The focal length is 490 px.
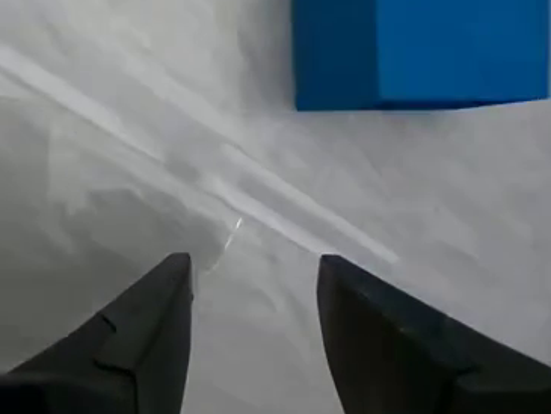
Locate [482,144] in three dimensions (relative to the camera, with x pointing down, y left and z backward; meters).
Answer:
(-0.022, -0.072, -0.183)

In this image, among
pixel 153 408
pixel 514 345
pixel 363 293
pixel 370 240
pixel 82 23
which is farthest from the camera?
pixel 514 345

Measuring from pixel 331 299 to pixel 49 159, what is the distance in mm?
69

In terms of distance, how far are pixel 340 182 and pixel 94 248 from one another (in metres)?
0.075

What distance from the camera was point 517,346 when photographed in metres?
0.205

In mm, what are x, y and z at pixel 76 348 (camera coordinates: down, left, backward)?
(18, 26, -61)

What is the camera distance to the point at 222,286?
13.2 cm

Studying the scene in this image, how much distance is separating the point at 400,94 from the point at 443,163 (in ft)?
0.200

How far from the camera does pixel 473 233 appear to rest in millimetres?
185

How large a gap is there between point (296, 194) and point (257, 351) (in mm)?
46

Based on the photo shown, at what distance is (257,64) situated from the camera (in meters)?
0.132

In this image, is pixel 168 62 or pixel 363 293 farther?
pixel 168 62

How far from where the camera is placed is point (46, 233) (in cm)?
10.6

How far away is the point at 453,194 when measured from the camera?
177mm

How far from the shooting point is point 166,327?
7.1cm

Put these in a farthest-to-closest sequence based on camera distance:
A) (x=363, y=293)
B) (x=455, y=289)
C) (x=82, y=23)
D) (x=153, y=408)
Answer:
(x=455, y=289) → (x=82, y=23) → (x=363, y=293) → (x=153, y=408)

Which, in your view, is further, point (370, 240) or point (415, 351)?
point (370, 240)

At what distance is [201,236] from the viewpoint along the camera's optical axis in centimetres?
12.8

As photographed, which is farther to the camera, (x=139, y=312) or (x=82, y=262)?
(x=82, y=262)

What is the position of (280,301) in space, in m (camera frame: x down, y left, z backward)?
(0.027, -0.001, -0.143)

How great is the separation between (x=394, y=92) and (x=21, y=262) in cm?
9.4

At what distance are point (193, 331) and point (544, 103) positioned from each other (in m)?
0.160

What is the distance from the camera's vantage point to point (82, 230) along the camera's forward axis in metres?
0.111
